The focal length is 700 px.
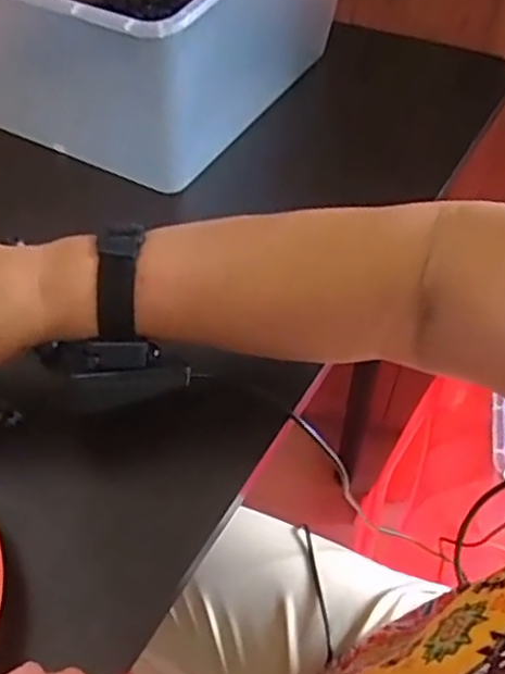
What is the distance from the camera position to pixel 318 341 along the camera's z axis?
39.9 cm

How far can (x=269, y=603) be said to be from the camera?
1.718 ft

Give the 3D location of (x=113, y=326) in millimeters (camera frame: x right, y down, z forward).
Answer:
(-78, -5, 391)

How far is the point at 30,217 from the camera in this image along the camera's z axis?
2.334 ft

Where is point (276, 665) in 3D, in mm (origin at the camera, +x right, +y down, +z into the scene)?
(19, 250, 510)

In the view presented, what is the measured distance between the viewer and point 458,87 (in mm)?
781

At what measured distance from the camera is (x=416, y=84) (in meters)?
0.791

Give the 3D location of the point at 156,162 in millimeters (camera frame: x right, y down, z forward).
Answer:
(-76, -131, 570)

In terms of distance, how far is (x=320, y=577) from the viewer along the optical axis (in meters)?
0.532

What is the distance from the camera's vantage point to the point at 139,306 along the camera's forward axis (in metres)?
0.389

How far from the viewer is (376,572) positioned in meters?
0.560

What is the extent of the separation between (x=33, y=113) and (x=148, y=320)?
29.8 centimetres

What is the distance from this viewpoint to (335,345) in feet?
1.314

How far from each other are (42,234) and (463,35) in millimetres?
467

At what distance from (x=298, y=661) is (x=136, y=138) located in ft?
1.349

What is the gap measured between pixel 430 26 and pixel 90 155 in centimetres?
38.8
